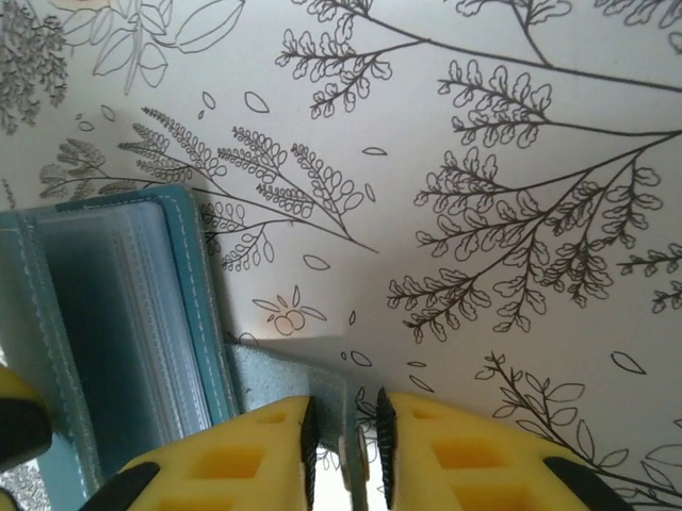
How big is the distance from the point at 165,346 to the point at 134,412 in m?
0.016

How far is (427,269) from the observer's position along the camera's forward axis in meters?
0.082

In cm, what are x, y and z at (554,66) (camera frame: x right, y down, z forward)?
(3.4, -3.0, 6.6)

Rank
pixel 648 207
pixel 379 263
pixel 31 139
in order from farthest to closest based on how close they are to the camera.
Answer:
pixel 31 139 > pixel 379 263 > pixel 648 207

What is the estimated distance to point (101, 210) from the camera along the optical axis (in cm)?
8.7

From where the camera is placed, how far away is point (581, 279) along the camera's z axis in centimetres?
7.1

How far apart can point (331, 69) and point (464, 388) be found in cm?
6.9

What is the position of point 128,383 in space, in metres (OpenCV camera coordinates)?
(-0.049, 0.029, 0.093)

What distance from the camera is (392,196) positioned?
0.082 meters

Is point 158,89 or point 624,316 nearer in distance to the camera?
point 624,316

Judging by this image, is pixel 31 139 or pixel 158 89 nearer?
pixel 158 89

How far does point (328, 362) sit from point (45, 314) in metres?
0.058

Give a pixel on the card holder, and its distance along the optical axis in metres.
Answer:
[117, 309], 0.090 metres

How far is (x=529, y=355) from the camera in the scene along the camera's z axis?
77mm

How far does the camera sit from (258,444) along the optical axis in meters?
0.070

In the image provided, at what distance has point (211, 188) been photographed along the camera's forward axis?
0.328 ft

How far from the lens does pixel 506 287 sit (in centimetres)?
7.6

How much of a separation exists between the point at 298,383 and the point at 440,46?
77 mm
